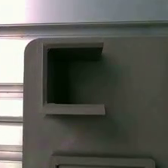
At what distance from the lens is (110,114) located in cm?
17.3

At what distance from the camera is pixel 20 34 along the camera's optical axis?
7.38 inches

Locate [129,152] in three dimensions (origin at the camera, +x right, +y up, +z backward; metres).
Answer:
(0.025, -0.038, -0.172)

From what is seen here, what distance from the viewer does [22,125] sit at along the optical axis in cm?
18.1

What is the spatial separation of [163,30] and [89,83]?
0.189 feet

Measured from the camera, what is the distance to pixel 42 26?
188mm

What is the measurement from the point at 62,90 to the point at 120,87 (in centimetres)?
3.3

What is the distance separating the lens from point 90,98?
17.2cm

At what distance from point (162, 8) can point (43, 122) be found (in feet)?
0.334

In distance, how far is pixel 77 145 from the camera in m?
0.170

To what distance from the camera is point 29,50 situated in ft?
0.495

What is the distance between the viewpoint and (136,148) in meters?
0.172

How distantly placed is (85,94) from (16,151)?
5.5 cm

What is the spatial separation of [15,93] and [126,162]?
77mm

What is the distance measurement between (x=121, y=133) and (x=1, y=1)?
110 millimetres

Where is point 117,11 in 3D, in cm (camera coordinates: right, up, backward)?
(2.0, 4.6, -19.1)

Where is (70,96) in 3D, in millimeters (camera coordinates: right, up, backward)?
(-8, -7, -171)

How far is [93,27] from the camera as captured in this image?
188 millimetres
